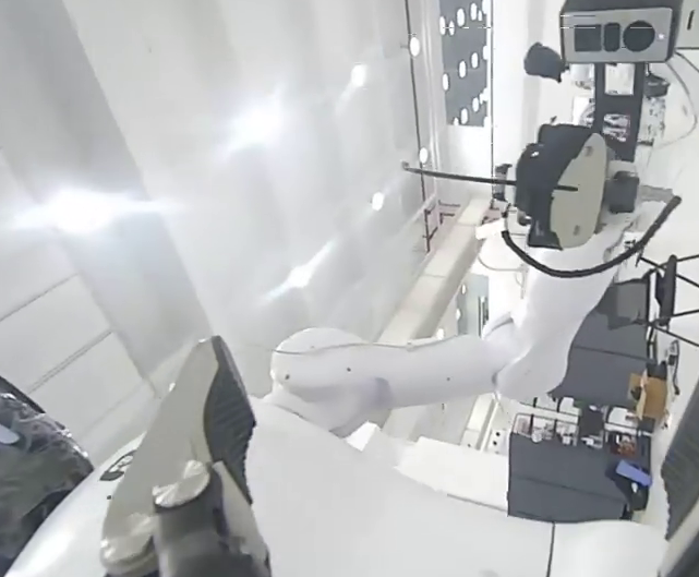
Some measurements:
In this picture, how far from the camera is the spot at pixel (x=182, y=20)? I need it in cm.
Estimated at 493.6 cm.
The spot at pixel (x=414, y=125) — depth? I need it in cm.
Around 775.0 cm.
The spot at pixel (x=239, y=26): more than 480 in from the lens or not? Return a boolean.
False
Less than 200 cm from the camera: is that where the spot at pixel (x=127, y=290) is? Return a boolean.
False
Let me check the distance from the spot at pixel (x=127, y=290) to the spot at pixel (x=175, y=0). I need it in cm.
They're about 262.4 cm apart.
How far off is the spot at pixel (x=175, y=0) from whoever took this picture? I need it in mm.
Its depth is about 4853 mm.
